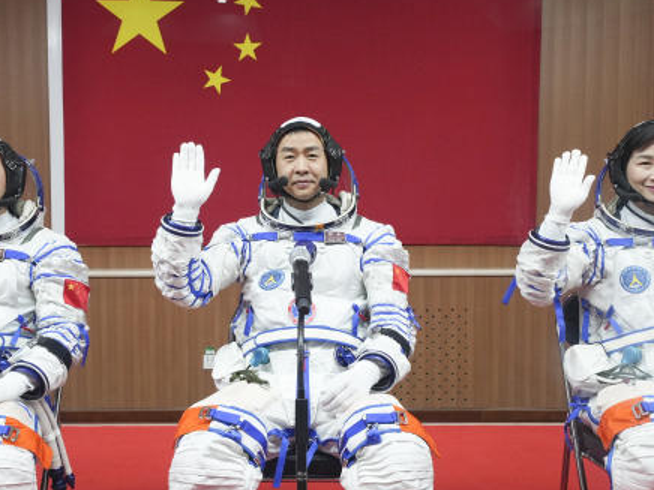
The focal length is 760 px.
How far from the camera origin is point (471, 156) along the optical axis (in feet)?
16.0

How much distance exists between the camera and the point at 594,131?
4950 millimetres

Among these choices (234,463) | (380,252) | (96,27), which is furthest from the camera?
(96,27)

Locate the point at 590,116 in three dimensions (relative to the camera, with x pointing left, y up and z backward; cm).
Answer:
(-167, 82, -494)

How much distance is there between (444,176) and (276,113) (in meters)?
1.14

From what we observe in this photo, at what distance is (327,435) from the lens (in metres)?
2.26

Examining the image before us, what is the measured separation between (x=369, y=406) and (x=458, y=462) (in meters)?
2.08

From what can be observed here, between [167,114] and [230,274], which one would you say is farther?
[167,114]

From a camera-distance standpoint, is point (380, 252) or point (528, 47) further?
point (528, 47)

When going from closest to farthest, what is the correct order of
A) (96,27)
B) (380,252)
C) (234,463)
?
(234,463) < (380,252) < (96,27)

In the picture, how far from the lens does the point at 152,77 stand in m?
4.77

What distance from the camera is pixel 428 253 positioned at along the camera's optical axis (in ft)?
16.2

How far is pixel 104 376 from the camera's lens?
15.9 ft

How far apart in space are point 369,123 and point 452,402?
6.15ft

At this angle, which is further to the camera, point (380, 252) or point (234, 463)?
point (380, 252)

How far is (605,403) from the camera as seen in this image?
7.69 ft

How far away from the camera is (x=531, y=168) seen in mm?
4905

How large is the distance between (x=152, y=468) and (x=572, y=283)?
95.5 inches

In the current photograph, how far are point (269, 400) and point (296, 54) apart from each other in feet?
9.92

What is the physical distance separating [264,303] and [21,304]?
0.82 metres

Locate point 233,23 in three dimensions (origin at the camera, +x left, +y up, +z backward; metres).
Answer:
(0.59, 1.39, -4.79)

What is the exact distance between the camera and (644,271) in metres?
2.57

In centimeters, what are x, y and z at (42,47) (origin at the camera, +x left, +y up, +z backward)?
(180, 125, -475)
